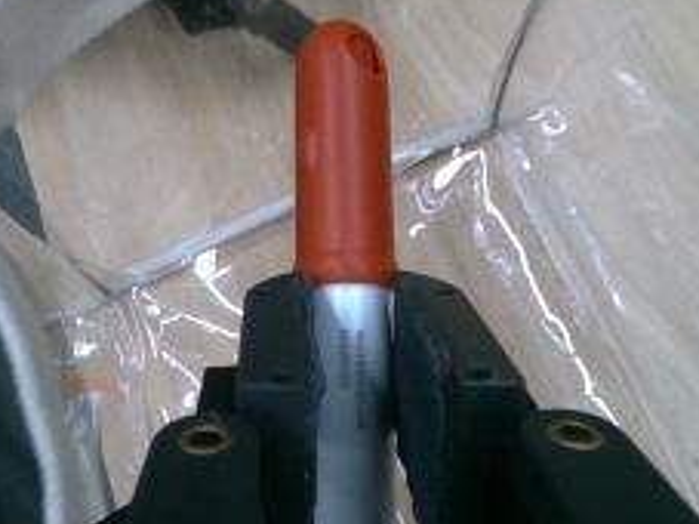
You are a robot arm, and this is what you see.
(1) What's the minimum gripper opening that fits around the red cap at pixel x=346, y=143? Tell me briefly.
Solution: Looks like 0.018 m.
(2) What's the depth of the red cap at pixel x=346, y=143 in this frame? Tell me briefly.
Solution: About 0.125 m.
